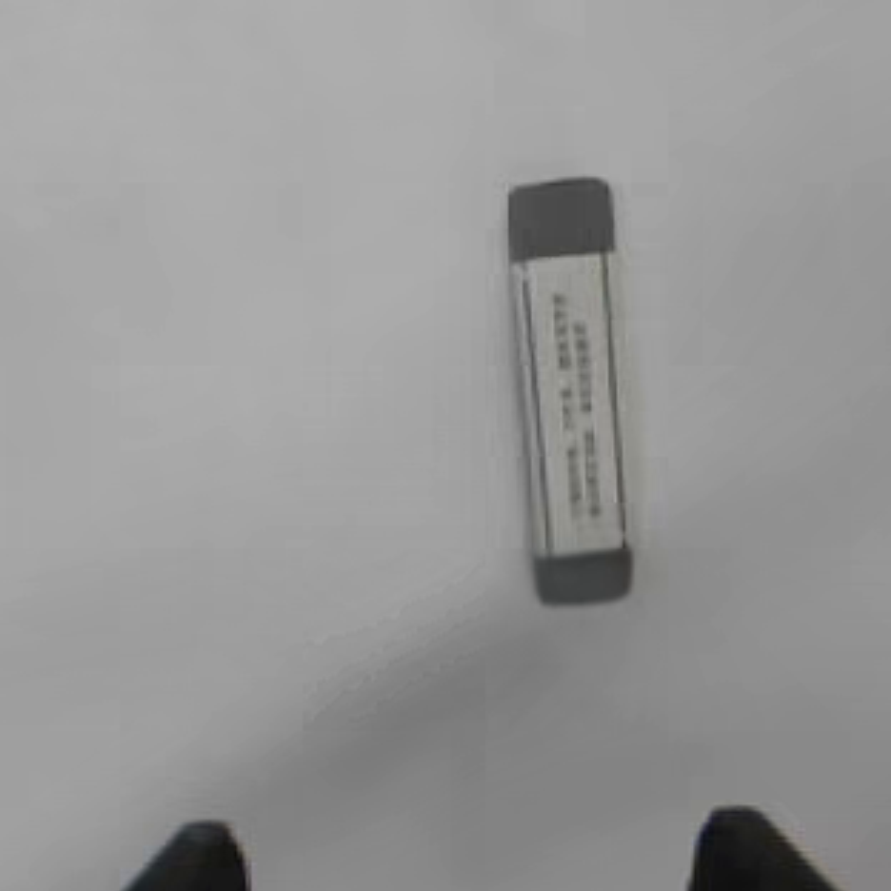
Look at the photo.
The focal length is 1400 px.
Query: How wide is the eraser at (572,389) from the gripper's point of view?
Result: 0.016 m
Query: How far away from the viewer does the eraser at (572,389) sit?
Result: 0.205 m
Query: What would the eraser at (572,389) measure tip to tip?
Result: 0.062 m
